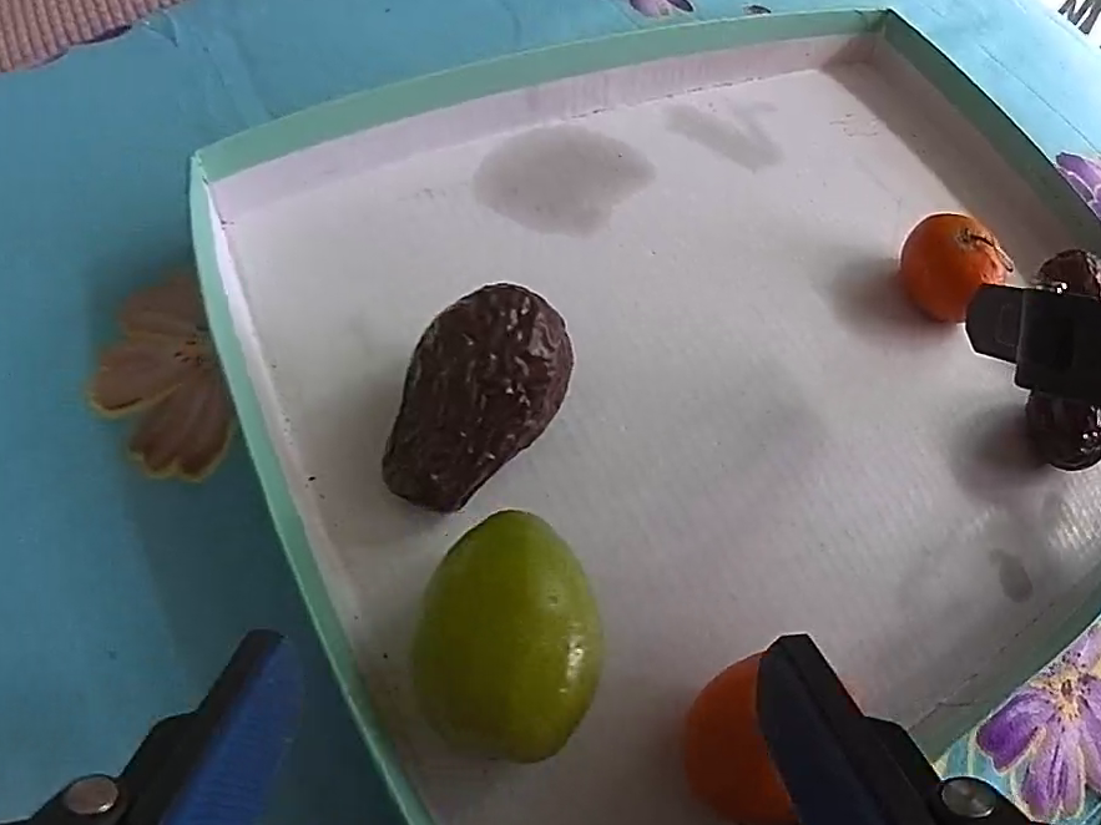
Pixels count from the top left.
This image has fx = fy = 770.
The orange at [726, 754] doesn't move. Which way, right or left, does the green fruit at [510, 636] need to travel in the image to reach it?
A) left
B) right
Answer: B
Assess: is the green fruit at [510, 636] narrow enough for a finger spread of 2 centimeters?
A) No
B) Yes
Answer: A
